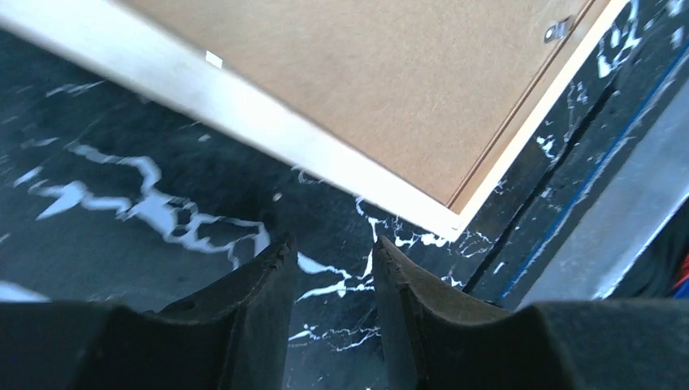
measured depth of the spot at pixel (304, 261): 6.8 inches
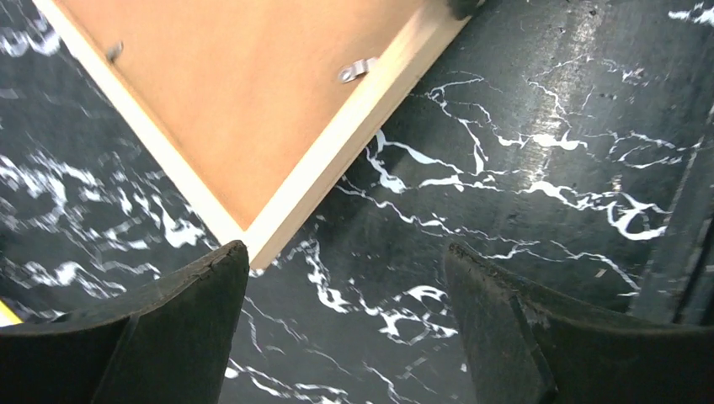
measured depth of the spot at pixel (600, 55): 9.5 inches
